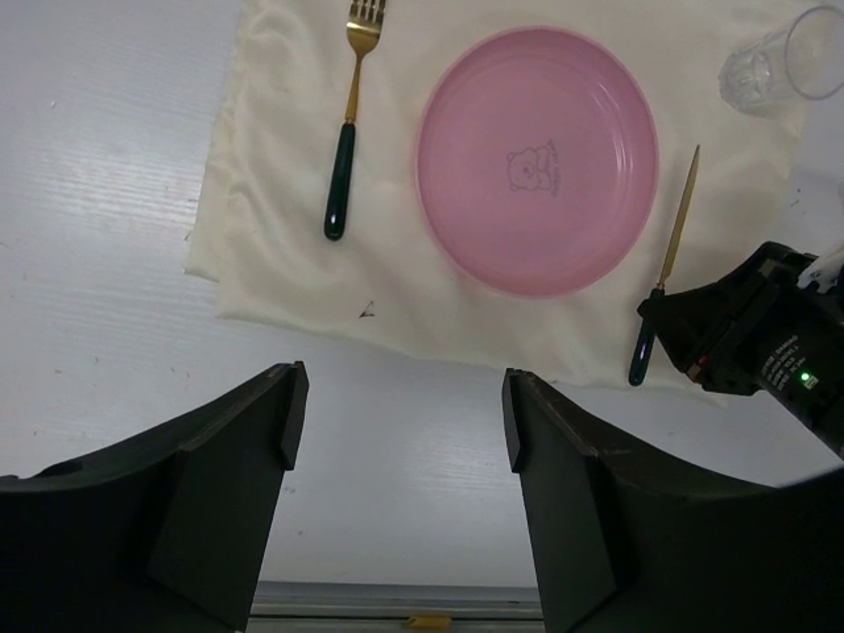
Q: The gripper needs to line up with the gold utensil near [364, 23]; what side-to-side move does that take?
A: 3.7 centimeters left.
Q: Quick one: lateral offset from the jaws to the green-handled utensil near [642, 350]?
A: 19.3 centimeters right.
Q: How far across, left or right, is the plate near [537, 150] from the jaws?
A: 9.4 centimeters right.
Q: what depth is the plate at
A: About 40.7 centimeters.
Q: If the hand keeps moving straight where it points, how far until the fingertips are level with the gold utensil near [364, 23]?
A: About 31.1 centimeters.
